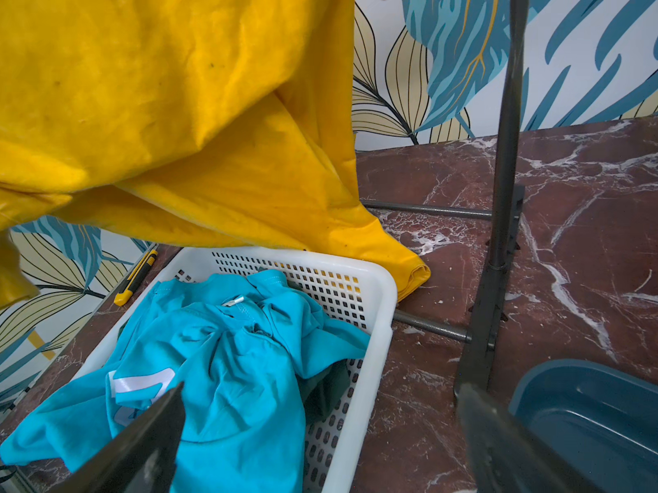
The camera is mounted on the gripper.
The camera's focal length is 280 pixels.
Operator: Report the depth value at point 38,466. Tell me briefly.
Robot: In camera coordinates, point 38,466 has a depth of 38.9 centimetres.
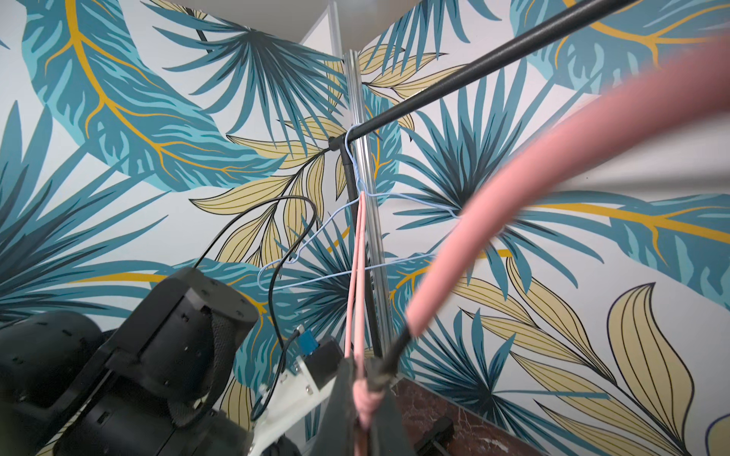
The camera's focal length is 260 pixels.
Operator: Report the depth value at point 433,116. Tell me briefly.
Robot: In camera coordinates, point 433,116 has a depth of 62.9 centimetres.
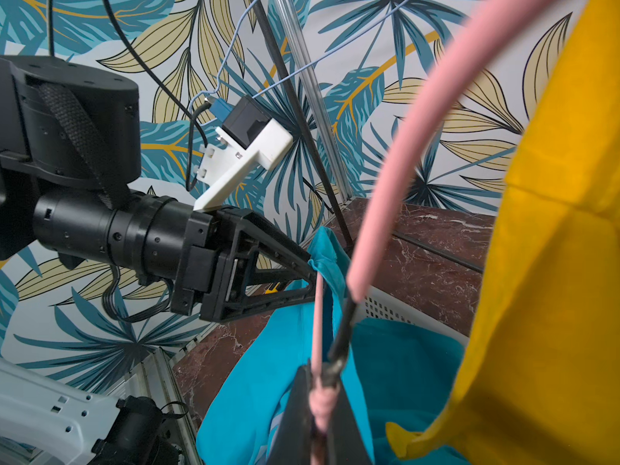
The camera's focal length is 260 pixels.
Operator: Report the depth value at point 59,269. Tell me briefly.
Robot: In camera coordinates, point 59,269 has a depth of 54.1 centimetres.
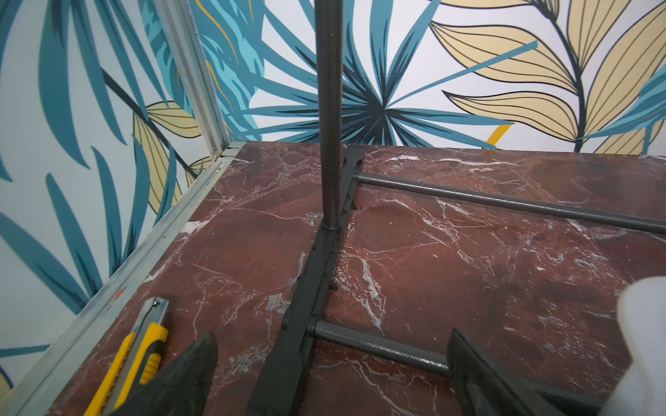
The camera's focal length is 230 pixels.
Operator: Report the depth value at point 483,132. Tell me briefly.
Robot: In camera coordinates, point 483,132 has a depth of 41.4 centimetres.
